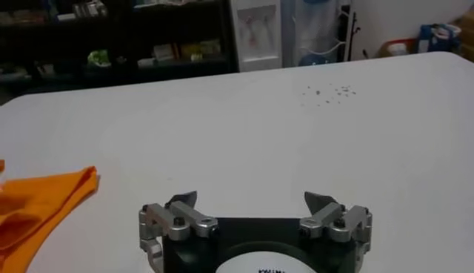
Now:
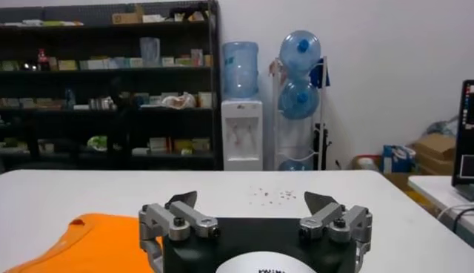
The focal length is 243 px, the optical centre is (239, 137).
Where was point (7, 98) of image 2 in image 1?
out of view
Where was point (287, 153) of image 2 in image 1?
[309, 46]
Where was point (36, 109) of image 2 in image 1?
[17, 25]
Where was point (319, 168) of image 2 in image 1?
[345, 59]
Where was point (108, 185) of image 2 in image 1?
[128, 102]
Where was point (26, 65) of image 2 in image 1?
out of view
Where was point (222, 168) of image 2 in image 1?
[237, 70]
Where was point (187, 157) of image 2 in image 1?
[198, 63]
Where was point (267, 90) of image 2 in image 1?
out of view
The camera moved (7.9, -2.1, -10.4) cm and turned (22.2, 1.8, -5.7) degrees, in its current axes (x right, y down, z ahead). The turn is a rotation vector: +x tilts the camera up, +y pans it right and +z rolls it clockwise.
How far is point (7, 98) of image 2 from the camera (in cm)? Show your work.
In image 1: out of view, so can't triangulate
Depth ≈ 213.6 cm
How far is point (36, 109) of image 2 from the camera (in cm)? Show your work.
In image 1: (17, 25)
Lens distortion: small
Corrected for the turn = (17, 25) rotated by (-22.2, -1.8, 5.7) degrees = (35, 105)
Shift in y = 105 − 109 = -4 px, too small to triangulate
Depth ≈ 195.7 cm
